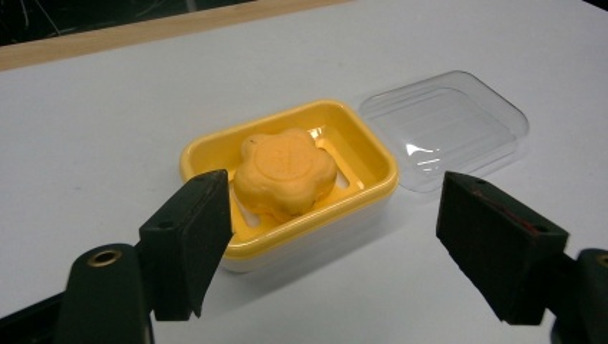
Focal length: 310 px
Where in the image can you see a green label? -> green label not visible
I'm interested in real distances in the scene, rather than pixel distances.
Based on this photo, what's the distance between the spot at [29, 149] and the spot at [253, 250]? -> 21.2 centimeters
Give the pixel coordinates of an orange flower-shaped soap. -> [286, 172]
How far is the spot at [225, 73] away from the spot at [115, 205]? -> 16.5 centimeters
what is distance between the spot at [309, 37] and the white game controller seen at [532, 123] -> not visible
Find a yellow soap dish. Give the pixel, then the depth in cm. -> [359, 146], 22.8 centimeters
